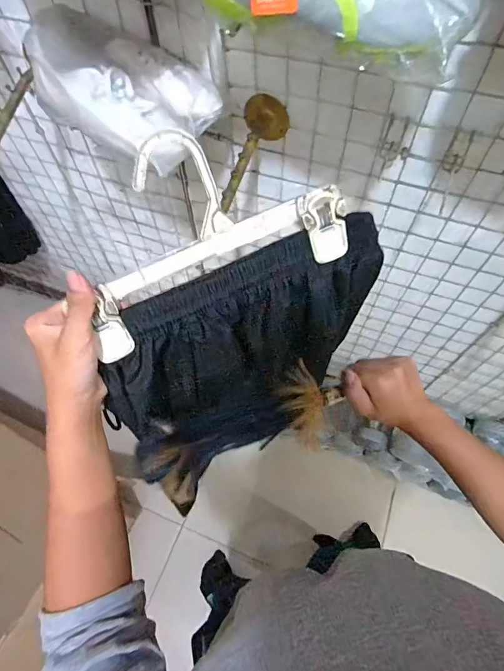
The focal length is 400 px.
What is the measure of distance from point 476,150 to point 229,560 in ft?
4.015

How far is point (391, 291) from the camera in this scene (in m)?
0.896

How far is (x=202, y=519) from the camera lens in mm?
1241

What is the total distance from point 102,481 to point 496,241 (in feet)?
2.325

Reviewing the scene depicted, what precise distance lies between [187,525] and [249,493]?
0.212 meters

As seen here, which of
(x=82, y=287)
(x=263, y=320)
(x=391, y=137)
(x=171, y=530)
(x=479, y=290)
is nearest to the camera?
(x=82, y=287)

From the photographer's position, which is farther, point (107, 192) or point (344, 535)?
point (344, 535)

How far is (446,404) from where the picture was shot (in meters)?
1.221

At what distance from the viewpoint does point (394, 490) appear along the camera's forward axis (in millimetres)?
1256

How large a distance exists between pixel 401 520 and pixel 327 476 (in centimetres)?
25.5

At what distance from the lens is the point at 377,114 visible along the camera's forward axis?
569 millimetres

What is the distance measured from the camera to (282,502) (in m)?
1.298

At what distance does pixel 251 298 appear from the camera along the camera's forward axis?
1.206 feet

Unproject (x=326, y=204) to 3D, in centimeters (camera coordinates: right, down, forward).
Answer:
(6.3, -11.1, 33.5)

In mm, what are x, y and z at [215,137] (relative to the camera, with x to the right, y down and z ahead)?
(-63, -344, 687)

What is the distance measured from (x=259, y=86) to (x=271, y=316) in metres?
0.404

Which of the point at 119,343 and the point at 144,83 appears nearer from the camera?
the point at 119,343

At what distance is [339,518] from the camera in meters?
1.285

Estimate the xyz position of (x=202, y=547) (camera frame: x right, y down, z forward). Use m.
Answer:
(-0.150, 0.650, 1.215)

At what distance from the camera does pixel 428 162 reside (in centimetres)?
60.3

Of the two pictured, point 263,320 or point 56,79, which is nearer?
point 263,320

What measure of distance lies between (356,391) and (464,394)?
894 mm

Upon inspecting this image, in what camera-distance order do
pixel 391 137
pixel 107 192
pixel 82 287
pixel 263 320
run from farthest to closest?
pixel 107 192 > pixel 391 137 > pixel 263 320 > pixel 82 287
